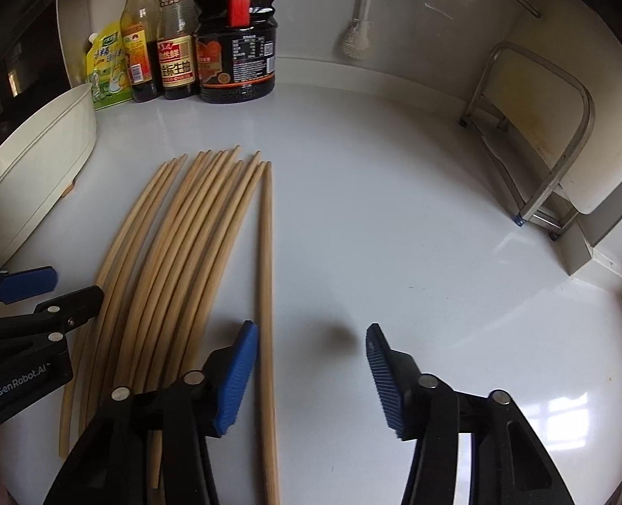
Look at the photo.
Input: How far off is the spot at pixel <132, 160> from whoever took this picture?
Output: Around 200 mm
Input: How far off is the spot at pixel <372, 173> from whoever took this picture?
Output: Around 207 mm
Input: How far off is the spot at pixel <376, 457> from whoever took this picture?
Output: Around 93 mm
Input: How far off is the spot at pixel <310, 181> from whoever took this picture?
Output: Around 193 mm
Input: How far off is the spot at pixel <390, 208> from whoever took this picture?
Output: Around 184 mm
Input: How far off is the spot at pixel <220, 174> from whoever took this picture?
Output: Around 183 mm
